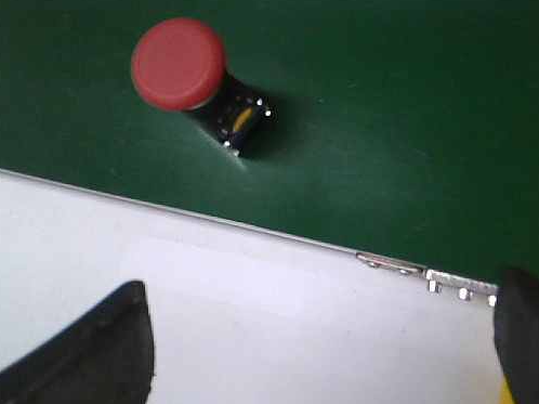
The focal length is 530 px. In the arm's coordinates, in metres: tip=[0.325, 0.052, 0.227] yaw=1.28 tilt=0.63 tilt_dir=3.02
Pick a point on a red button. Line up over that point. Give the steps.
Red button: pixel (178, 59)
Going straight down, the gripper lands at: (374, 312)
Offset right in the picture ≈ -0.069 m
Offset up in the picture ≈ 0.102 m
Picture right, in the arm's axes = (cos(yaw), sin(yaw)) = (cos(1.28), sin(1.28)) = (0.287, 0.958)
Picture up, in the arm's axes = (-sin(yaw), cos(yaw)) = (-0.958, 0.287)
Move = offset right × picture right + offset up × picture up = -0.069 × (0.287, 0.958) + 0.102 × (-0.958, 0.287) = (-0.118, -0.037) m
Goal = tip + move = (0.325, 0.052) + (-0.118, -0.037) = (0.207, 0.015) m
Length of the move = √((-0.118)² + (-0.037)²) = 0.124 m
Already lined up (within 0.02 m)? 0.124 ≥ 0.02, so no
